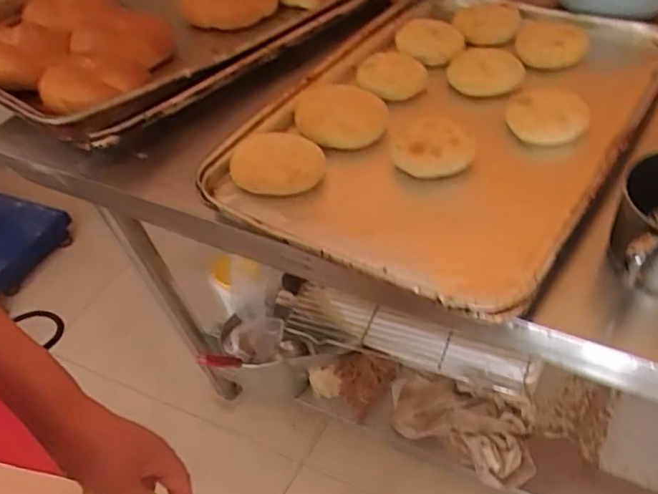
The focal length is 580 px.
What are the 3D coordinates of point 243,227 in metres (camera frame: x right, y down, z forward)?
(-0.092, -0.020, 0.666)

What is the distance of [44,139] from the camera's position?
0.83 metres

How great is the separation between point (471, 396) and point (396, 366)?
0.19 metres

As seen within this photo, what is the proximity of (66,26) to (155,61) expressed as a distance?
0.535ft

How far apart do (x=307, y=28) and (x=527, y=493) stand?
883mm

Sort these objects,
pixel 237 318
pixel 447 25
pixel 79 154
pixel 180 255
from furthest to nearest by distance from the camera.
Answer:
pixel 180 255 > pixel 237 318 > pixel 447 25 > pixel 79 154

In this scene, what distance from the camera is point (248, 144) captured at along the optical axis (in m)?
0.75

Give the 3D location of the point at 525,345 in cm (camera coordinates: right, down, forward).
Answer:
(19.6, 9.8, 54.6)

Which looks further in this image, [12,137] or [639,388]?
[12,137]

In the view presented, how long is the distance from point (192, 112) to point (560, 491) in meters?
0.87

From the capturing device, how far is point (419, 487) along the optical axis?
3.833 feet

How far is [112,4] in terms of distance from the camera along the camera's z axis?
99.4 cm

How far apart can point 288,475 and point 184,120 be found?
0.83m

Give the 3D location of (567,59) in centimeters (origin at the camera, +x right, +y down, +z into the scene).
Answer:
(34.6, -27.0, 82.2)

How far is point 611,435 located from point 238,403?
0.92m

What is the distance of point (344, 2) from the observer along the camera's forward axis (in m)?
1.10

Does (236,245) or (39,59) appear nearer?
(236,245)

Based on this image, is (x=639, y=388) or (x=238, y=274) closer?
(x=639, y=388)

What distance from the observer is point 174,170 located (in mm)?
777

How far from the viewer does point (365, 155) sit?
0.74 meters

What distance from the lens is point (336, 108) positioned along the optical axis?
2.449ft

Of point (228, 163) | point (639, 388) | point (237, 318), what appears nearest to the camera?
point (639, 388)

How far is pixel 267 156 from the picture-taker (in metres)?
0.71
